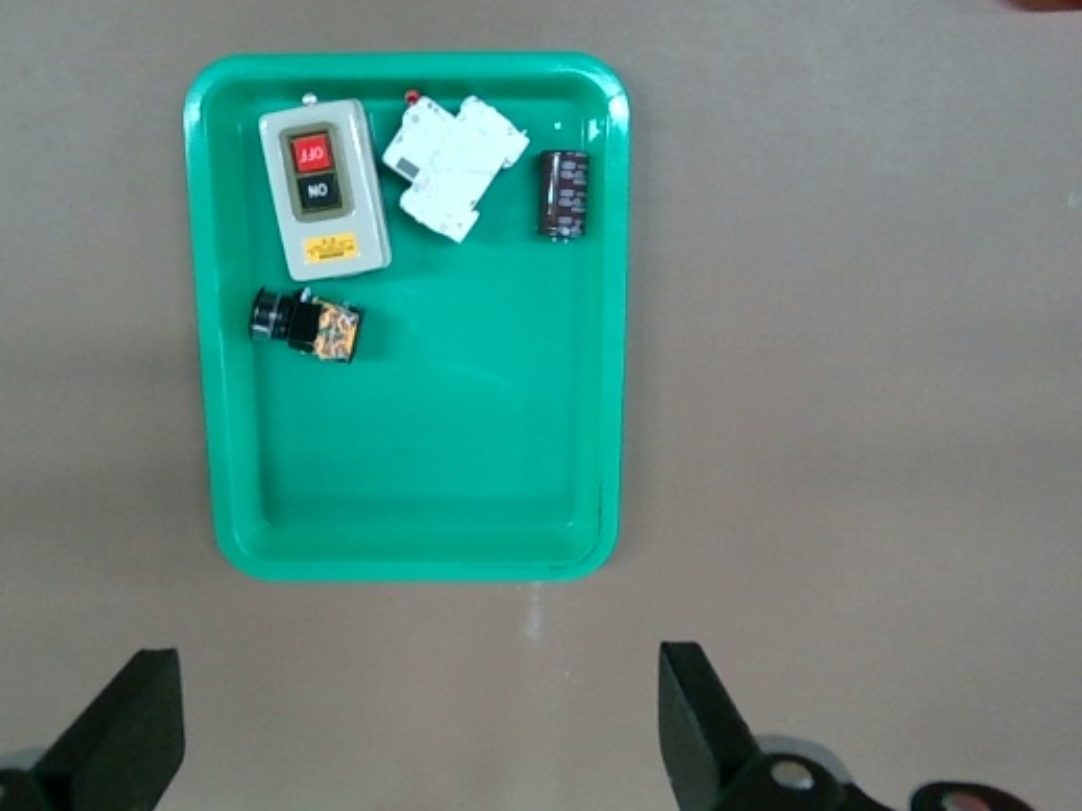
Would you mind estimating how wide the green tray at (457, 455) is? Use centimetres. 26.2 cm.
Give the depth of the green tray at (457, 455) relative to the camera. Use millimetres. 546 mm.
